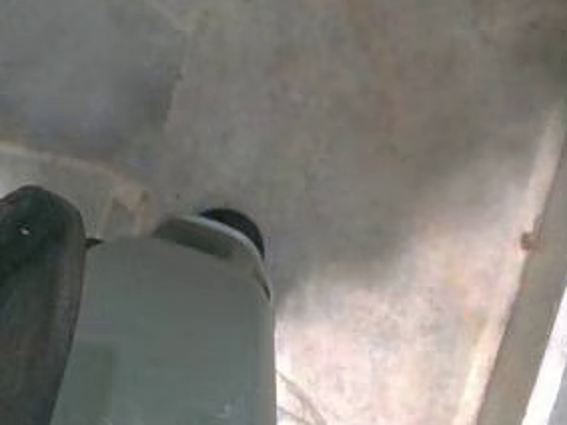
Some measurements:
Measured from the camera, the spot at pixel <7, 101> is 60 cm away.
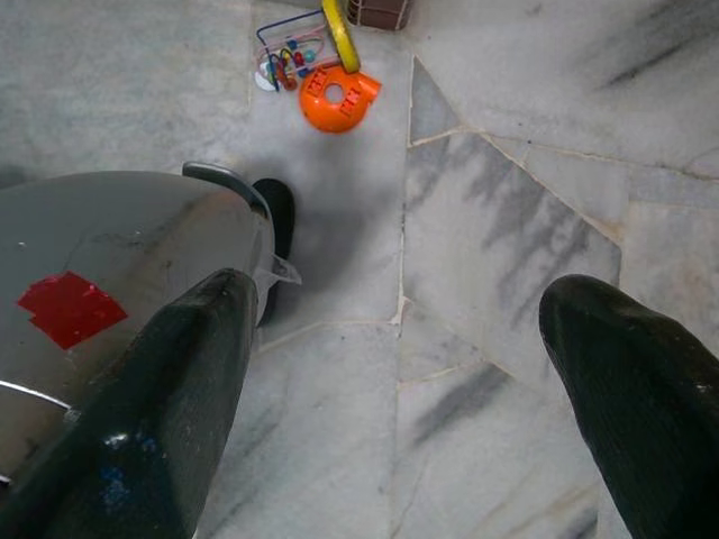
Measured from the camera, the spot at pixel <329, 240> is 62 cm away.
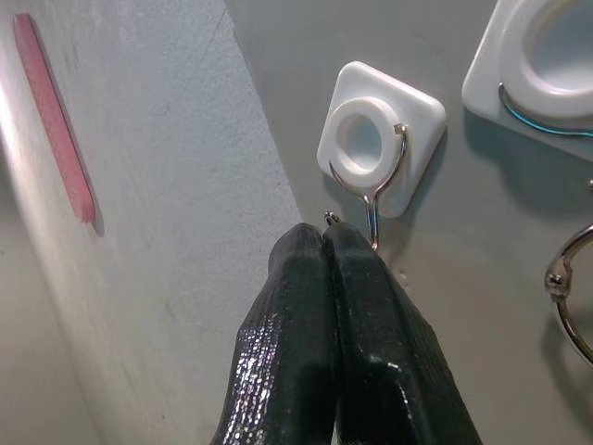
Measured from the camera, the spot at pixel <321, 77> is 14 cm away.
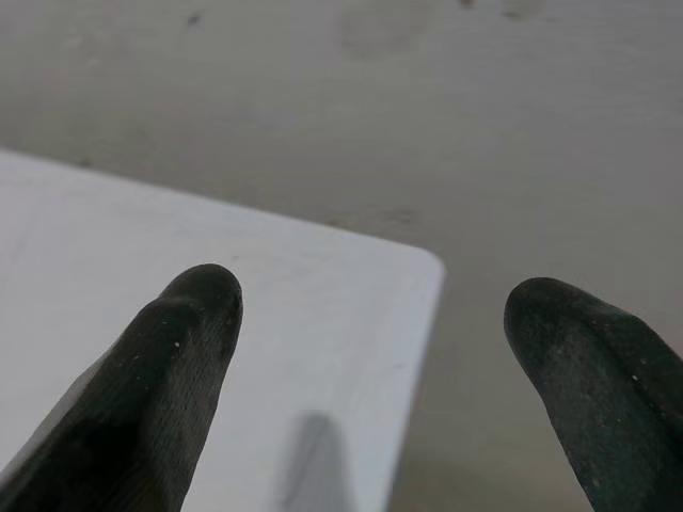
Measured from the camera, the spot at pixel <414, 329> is 24 cm away.
